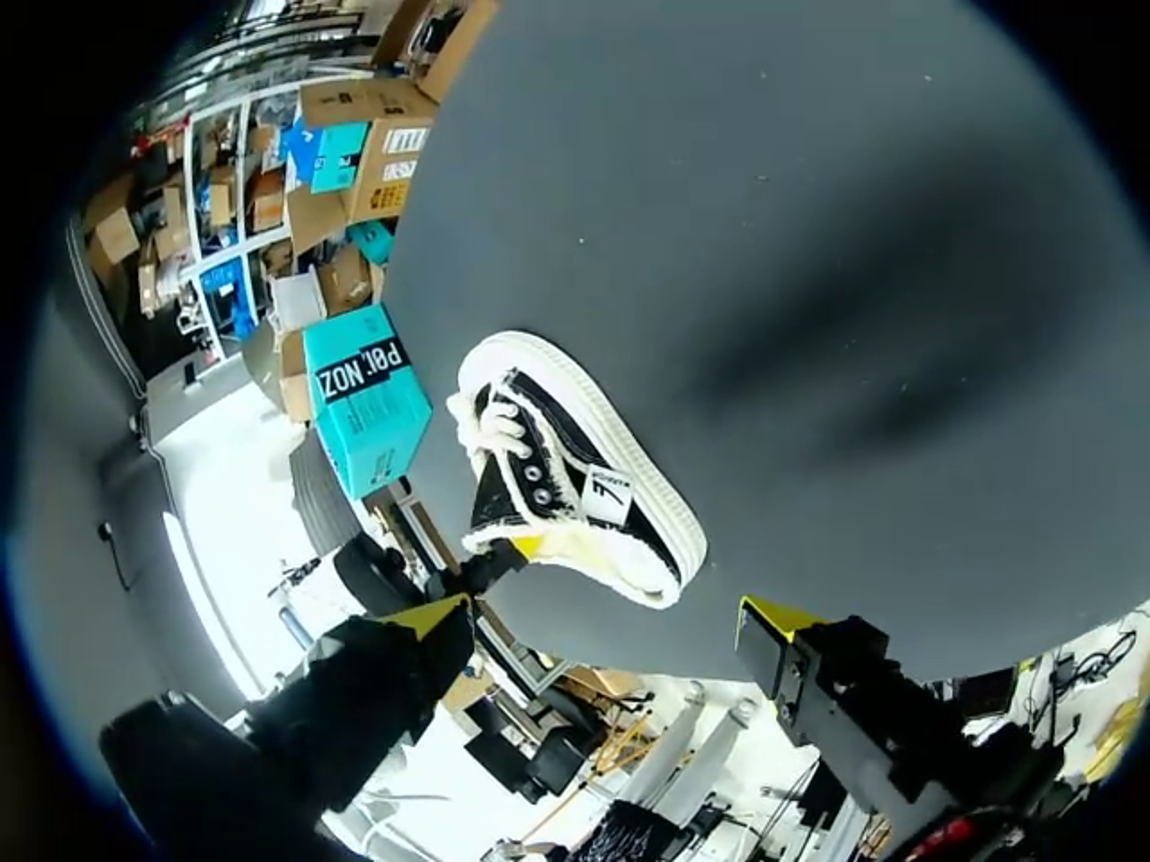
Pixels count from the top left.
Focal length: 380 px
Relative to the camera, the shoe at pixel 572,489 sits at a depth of 0.247 m.
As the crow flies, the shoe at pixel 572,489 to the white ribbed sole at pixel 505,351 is 0.122 m.
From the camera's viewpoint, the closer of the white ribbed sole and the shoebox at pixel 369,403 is the white ribbed sole.
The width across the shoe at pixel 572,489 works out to 0.147 m.
